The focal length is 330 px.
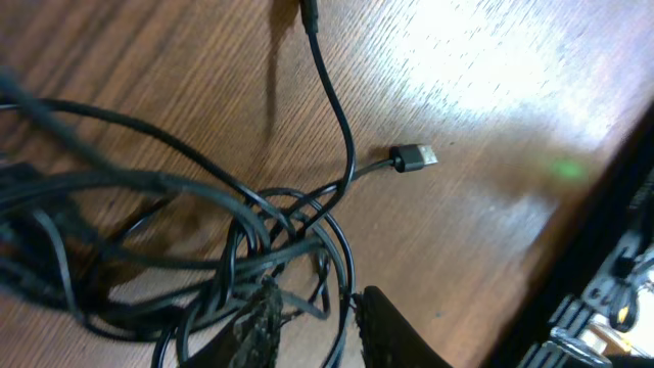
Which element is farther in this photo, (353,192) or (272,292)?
(353,192)

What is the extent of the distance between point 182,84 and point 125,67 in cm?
2.1

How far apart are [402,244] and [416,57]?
0.360ft

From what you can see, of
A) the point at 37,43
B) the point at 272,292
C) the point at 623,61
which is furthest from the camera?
the point at 623,61

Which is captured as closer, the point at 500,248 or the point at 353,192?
the point at 353,192

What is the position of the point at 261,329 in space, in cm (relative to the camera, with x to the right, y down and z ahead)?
(-1.4, 3.0, 6.9)

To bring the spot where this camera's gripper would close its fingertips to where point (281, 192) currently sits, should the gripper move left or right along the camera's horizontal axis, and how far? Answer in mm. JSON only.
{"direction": "left", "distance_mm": 22}

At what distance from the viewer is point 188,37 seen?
0.134m

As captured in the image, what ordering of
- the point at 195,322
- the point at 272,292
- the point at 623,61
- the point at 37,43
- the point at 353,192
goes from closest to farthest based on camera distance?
the point at 272,292
the point at 37,43
the point at 195,322
the point at 353,192
the point at 623,61

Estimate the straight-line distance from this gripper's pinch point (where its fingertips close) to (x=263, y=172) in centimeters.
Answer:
8.3

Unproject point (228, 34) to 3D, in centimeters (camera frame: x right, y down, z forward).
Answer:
(-4.2, -6.3, 13.9)

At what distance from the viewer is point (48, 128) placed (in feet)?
0.409

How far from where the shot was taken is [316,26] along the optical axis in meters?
0.148

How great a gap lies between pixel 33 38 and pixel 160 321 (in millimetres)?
123

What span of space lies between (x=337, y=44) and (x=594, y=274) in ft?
0.856

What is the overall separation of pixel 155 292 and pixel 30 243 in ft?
0.176

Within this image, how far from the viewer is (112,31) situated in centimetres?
12.5

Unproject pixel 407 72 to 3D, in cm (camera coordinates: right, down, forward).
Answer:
(4.2, -6.0, 17.5)

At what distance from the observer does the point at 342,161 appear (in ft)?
0.576

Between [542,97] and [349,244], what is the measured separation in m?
0.160

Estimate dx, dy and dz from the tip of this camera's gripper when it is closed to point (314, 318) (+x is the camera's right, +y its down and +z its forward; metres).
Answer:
(-0.007, 0.046, 0.103)

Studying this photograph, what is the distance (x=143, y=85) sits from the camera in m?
0.133

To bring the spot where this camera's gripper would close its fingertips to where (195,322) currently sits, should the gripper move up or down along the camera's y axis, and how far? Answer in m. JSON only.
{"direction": "down", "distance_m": 0.030}

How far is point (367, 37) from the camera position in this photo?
162mm

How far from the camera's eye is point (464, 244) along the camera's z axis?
0.229m

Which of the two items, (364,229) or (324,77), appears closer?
(324,77)

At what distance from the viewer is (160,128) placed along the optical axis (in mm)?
140
